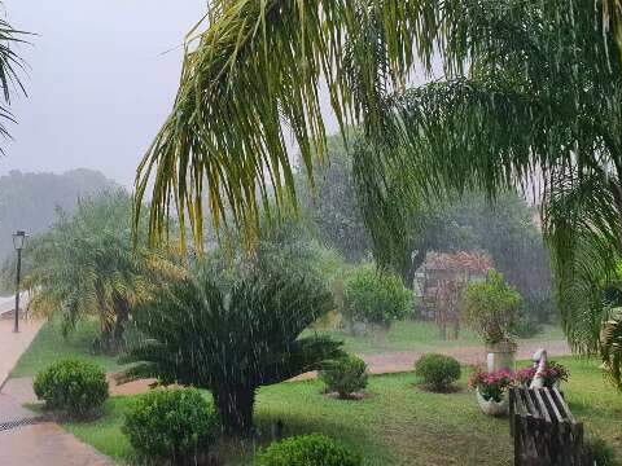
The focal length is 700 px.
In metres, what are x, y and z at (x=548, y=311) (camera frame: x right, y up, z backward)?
(6.43, -2.12, -19.29)

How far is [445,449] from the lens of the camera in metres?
6.23

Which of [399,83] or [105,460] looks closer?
[399,83]

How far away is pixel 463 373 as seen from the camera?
10591mm

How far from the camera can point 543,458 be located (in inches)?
178

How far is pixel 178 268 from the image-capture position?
12511mm

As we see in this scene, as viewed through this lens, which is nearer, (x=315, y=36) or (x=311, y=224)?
(x=315, y=36)

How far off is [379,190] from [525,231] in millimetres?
20426

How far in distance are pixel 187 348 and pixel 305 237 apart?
9.48m

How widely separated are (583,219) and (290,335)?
2.64 m

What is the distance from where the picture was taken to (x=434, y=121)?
457 cm

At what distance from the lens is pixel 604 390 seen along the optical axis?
9312 millimetres

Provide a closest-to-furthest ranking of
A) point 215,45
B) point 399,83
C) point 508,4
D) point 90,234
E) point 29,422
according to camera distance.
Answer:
point 215,45 < point 399,83 < point 508,4 < point 29,422 < point 90,234

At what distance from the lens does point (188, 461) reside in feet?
18.3

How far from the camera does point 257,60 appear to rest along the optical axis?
69.1 inches

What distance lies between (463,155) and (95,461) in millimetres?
3877

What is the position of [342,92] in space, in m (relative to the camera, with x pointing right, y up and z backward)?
(0.08, 0.36, -1.83)

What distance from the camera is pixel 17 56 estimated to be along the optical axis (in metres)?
4.02

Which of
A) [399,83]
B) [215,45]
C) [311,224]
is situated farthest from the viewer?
[311,224]

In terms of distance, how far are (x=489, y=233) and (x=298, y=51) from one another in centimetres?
2319

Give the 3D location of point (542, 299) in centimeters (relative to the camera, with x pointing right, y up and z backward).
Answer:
(652, -188, -2009)

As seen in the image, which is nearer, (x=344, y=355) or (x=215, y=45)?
(x=215, y=45)

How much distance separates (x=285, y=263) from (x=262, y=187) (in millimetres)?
13001
